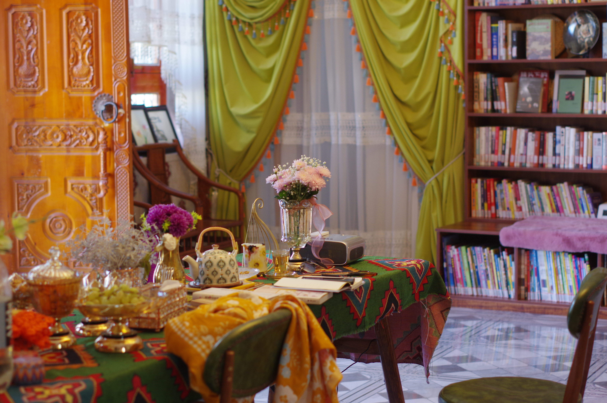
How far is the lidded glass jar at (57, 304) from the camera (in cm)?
302.0
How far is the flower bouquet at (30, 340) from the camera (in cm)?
267.0
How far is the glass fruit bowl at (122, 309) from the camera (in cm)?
298.5
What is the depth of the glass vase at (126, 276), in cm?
339.0
